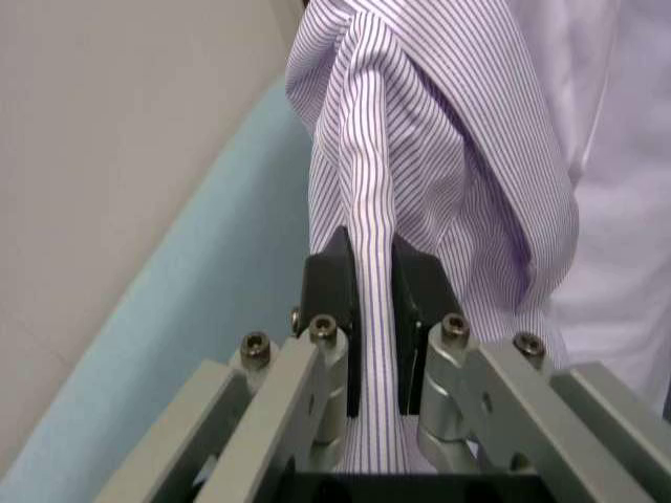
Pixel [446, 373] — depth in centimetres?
9.0
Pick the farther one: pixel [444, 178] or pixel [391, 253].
pixel [444, 178]
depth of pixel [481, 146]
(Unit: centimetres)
15.9
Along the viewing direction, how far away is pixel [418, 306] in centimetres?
10.0
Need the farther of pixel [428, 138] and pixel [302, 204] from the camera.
pixel [302, 204]
